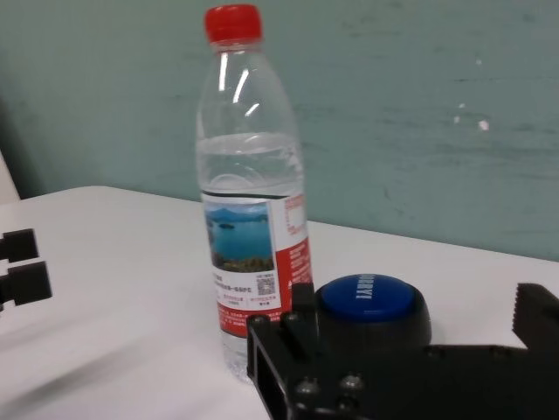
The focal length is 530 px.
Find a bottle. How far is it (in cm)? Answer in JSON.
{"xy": [249, 159], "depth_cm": 29.2}
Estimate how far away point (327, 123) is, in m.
0.621
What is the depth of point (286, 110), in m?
0.310
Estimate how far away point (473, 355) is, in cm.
12.1
